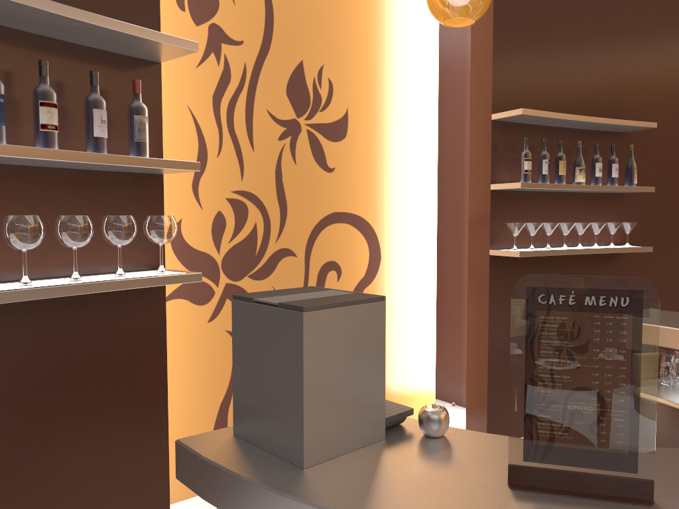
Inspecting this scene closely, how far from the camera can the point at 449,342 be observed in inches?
201

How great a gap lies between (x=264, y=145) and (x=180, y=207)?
2.20 ft

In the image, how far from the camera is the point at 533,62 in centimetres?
392

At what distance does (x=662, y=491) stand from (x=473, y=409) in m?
2.94

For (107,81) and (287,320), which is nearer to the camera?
(287,320)

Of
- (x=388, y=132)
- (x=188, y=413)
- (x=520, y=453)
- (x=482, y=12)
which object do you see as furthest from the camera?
(x=388, y=132)

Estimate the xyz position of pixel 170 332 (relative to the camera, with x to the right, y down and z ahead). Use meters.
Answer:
(-0.94, 0.43, 3.27)

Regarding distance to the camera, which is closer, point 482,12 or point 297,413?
point 297,413

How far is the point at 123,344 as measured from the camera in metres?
2.29

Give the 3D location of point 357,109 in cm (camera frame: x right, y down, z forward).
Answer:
(12, -99, 404)

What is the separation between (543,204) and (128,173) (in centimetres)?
283

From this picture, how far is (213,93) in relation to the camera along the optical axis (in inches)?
132

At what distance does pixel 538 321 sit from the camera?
1119mm

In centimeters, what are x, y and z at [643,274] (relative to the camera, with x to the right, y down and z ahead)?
(231, 15, 447)

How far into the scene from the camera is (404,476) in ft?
3.90

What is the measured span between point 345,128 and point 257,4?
956 millimetres

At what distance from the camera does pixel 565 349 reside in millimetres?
1109

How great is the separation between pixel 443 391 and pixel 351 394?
4073 mm

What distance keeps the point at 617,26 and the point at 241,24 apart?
2709mm

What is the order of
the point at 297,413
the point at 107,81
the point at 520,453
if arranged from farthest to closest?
the point at 107,81 > the point at 297,413 > the point at 520,453

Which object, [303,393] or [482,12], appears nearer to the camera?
[303,393]

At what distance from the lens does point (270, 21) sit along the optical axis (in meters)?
3.58

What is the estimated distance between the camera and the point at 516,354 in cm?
113
